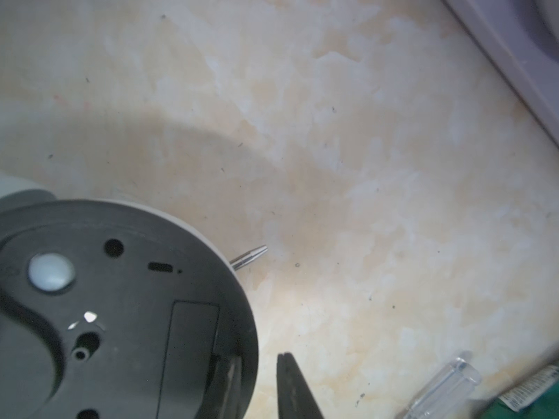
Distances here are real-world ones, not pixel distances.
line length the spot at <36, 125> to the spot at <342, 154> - 157 mm.
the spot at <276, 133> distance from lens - 132 mm.
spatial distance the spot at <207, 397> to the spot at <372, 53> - 168 mm.
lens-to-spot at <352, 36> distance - 136 mm.
